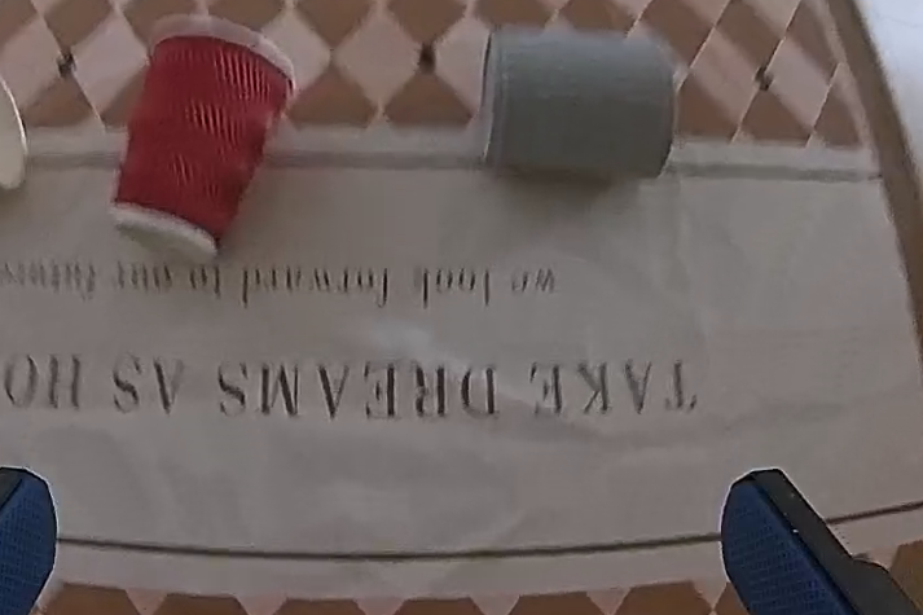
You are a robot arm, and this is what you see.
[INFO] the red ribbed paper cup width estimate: 7.3 cm
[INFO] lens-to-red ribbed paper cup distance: 40.1 cm
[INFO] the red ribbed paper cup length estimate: 12.3 cm
